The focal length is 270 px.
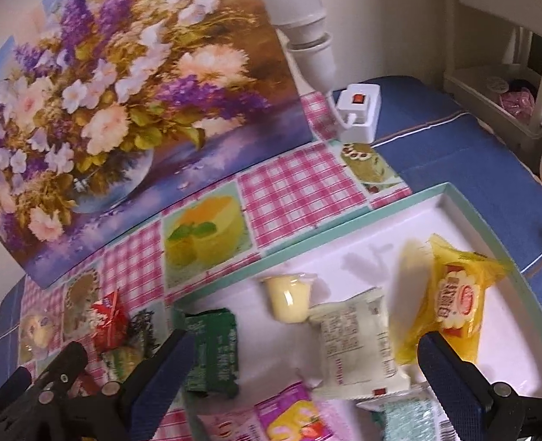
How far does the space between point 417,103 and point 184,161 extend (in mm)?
353

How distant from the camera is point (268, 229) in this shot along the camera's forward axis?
28.6 cm

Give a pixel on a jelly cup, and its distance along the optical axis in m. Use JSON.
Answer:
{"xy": [288, 299], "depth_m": 0.200}

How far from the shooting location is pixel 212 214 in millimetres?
330

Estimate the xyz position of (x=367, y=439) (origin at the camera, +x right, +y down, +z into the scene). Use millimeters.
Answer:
(67, 161, 139)

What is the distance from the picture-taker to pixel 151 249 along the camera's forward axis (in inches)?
13.11

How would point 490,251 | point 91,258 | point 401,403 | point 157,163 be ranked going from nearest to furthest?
point 401,403 < point 490,251 < point 157,163 < point 91,258

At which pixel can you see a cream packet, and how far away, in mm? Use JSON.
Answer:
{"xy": [355, 338], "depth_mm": 171}

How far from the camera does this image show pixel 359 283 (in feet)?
0.717

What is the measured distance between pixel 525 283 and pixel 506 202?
0.116 metres

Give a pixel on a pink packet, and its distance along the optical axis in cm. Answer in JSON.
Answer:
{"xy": [277, 425], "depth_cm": 14.0}

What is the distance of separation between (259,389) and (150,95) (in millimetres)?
338

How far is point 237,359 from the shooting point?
0.677 ft

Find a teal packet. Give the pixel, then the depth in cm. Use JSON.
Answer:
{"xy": [412, 430], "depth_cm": 11.2}

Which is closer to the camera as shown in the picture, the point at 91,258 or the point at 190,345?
the point at 190,345

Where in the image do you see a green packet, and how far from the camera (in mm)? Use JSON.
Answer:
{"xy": [211, 346], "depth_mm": 201}

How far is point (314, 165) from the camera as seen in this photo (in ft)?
1.059

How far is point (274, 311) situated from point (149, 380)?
14.9 cm

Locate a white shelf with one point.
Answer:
[517, 53]

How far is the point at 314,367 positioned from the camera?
0.618 feet

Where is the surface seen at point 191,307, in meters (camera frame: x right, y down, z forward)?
(-0.077, 0.081, 0.238)

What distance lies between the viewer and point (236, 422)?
149mm

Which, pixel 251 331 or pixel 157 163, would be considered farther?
pixel 157 163
